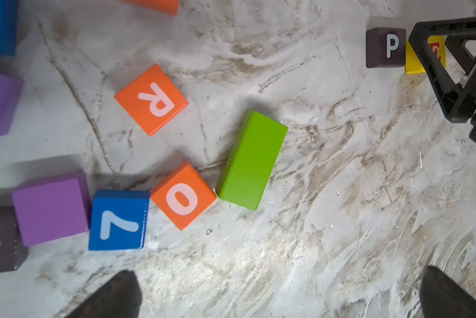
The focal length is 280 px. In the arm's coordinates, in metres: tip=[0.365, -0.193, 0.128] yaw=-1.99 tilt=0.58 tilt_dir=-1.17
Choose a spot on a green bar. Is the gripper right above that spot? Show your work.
Green bar: pixel (252, 160)
Where the gripper would land: (218, 194)
Gap right in the image ≈ 0.023 m
Gap up in the image ≈ 0.019 m
Image right, in the arm's axes = (cos(yaw), sin(yaw)) = (cos(-1.99), sin(-1.99)) = (-0.407, -0.913)
Image up, in the arm's axes = (-sin(yaw), cos(yaw)) = (0.913, -0.407)
Move = gap right × image right + gap up × image up = 0.023 × (-0.407, -0.913) + 0.019 × (0.913, -0.407) = (0.008, -0.029) m
Target = tip + move = (0.365, -0.193) + (0.008, -0.029) = (0.373, -0.222) m
Distance to move = √(0.008² + (-0.029)²) = 0.030 m
Lined up (within 0.02 m)? 0.030 ≥ 0.02, so no
